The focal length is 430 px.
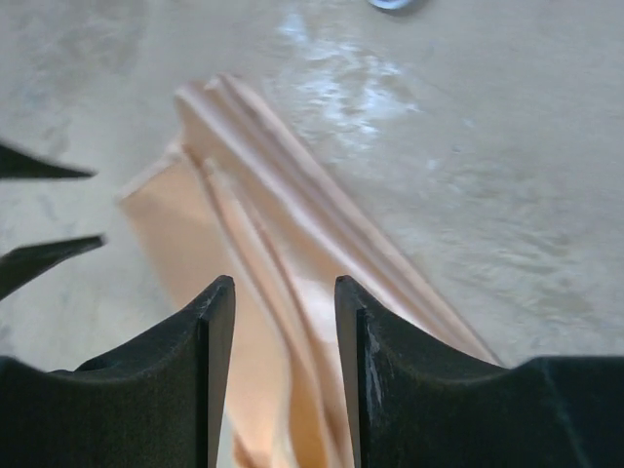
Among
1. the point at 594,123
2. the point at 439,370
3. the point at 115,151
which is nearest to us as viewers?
the point at 439,370

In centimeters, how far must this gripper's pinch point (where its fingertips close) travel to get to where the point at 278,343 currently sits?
13.6

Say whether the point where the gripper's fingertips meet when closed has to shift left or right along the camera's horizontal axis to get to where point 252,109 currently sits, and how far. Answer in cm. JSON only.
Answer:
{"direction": "left", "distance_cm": 2.9}

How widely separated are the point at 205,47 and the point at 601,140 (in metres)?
0.24

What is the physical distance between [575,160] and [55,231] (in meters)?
0.43

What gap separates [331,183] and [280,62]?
0.269 ft

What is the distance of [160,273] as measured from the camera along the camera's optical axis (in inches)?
12.85

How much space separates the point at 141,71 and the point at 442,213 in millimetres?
253

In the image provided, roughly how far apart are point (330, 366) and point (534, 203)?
0.470ft

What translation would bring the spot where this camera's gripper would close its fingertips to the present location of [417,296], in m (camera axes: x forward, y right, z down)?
(0.079, 0.066, 0.016)

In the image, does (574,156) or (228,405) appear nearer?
(574,156)

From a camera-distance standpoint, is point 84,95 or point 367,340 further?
point 84,95

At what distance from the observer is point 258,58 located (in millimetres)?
267

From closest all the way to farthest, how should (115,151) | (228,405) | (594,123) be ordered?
1. (594,123)
2. (228,405)
3. (115,151)

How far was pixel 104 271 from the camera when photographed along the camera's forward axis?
0.37 meters

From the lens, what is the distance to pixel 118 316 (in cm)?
36.6

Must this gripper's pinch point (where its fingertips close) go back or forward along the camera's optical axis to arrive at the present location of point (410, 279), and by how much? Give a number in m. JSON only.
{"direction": "forward", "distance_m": 0.080}

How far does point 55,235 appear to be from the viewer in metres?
0.41

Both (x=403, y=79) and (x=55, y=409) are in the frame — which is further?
(x=403, y=79)

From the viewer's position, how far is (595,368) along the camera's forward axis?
3.5cm

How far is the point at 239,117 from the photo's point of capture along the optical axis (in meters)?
0.28

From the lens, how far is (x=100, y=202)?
14.38 inches

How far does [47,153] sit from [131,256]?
15.8cm

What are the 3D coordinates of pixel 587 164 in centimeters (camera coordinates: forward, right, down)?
(18.6, 11.7, -3.0)

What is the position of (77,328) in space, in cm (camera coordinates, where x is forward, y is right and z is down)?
(40.2, -23.2, 9.3)

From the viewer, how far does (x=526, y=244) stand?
20.1cm

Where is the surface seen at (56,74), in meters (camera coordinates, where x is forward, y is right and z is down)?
(0.384, -0.241, -0.150)
